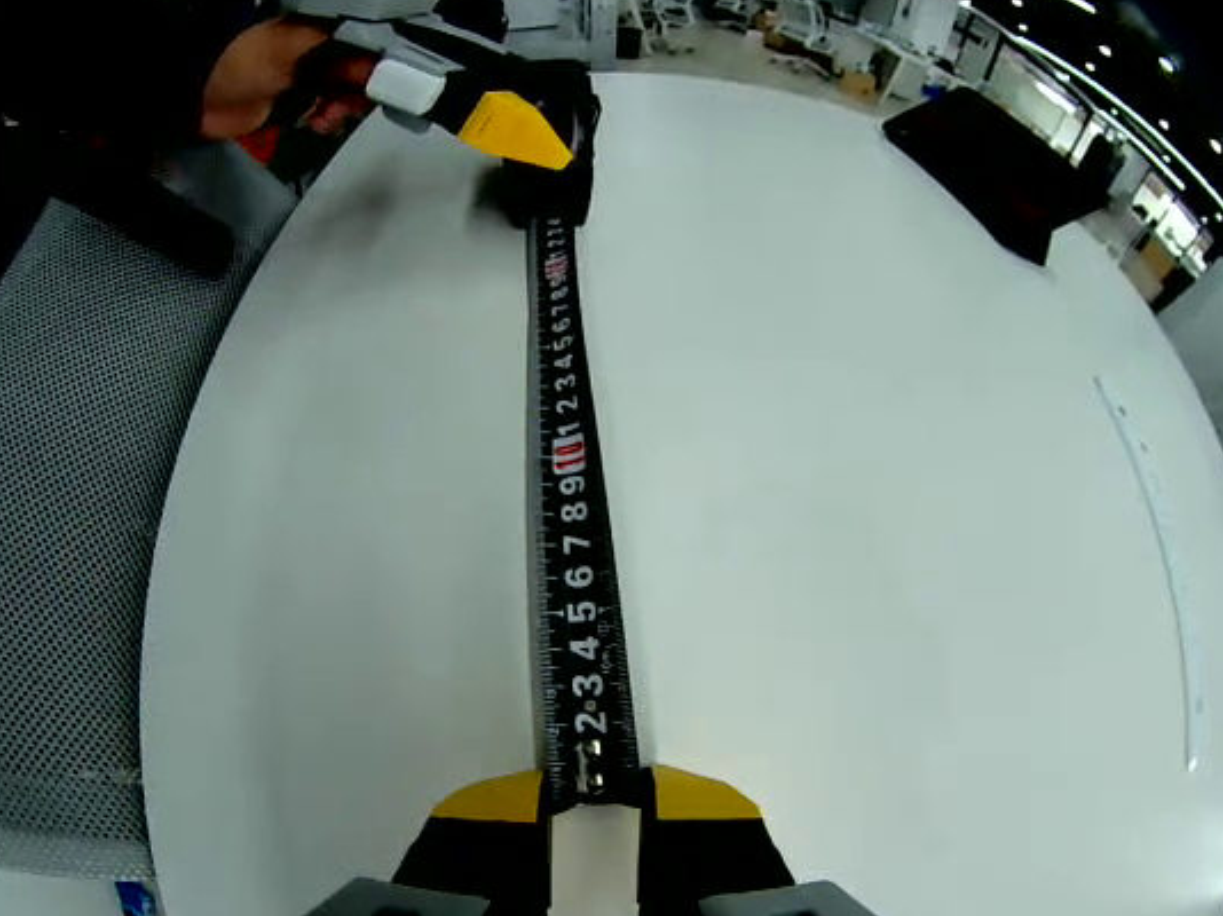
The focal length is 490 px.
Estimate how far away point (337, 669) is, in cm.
13.6
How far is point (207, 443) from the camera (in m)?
0.17
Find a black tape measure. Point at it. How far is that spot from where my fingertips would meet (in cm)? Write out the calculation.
Where the fingertips would meet: at (612, 750), depth ≈ 12.5 cm
Black tape measure: at (587, 724), depth ≈ 11.3 cm
Forward = object depth - fingertip depth = 11.3 - 12.5 = -1.2 cm
Right of the fingertips ≈ -0.7 cm
Down from the fingertips ≈ -1.3 cm
Total distance = sqrt(forward^2 + right^2 + down^2) = sqrt((-1.2)^2 + (-0.7)^2 + (-1.3)^2) = 1.9 cm
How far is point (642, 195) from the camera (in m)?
0.23
